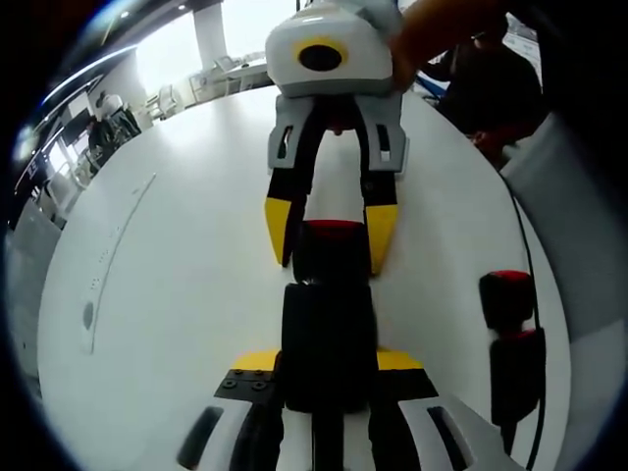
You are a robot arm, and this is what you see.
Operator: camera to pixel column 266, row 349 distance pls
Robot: around 12.3 centimetres
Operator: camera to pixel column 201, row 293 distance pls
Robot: around 14.3 centimetres
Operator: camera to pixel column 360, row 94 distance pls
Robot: around 11.6 centimetres
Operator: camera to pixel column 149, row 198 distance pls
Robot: around 21.2 centimetres
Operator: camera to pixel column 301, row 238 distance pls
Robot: around 13.7 centimetres
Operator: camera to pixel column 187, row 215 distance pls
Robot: around 18.8 centimetres
